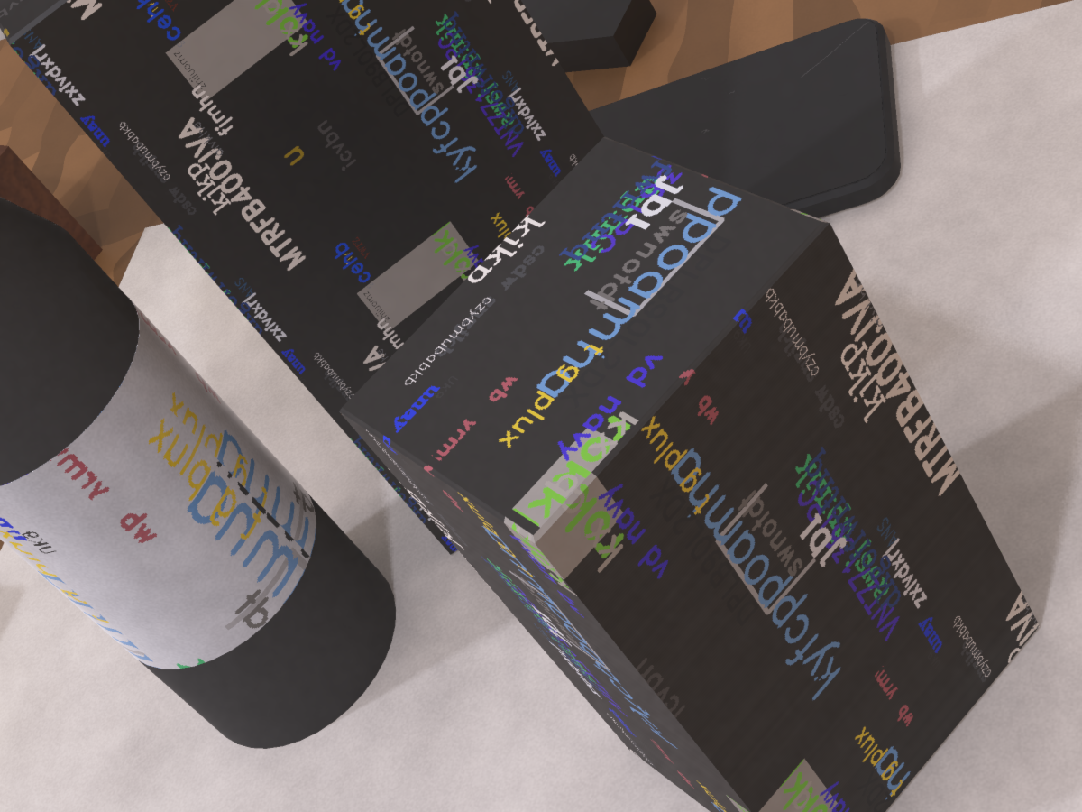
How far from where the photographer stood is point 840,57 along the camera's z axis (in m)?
0.539

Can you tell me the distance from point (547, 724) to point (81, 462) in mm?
126

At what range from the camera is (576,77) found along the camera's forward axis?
61.2 cm

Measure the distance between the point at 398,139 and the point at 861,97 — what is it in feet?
0.524

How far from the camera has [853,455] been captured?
339mm

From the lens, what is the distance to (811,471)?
0.334 m

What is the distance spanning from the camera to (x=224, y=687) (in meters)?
0.461

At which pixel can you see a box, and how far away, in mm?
(705,488), 319 mm

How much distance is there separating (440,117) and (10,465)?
0.124 metres

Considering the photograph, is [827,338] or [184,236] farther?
[184,236]

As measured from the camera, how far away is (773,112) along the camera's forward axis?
53.8cm

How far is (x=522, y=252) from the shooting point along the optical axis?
0.347 meters

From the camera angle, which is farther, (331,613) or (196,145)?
(331,613)

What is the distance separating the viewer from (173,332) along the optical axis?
62.7 centimetres

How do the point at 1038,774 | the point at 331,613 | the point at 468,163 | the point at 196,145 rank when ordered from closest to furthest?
the point at 1038,774
the point at 196,145
the point at 468,163
the point at 331,613

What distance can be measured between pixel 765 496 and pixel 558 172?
0.472ft

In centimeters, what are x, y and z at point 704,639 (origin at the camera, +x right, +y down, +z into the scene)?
(2.9, 4.2, 33.2)

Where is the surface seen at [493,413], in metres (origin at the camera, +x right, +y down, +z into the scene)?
(-0.008, 0.001, 0.322)
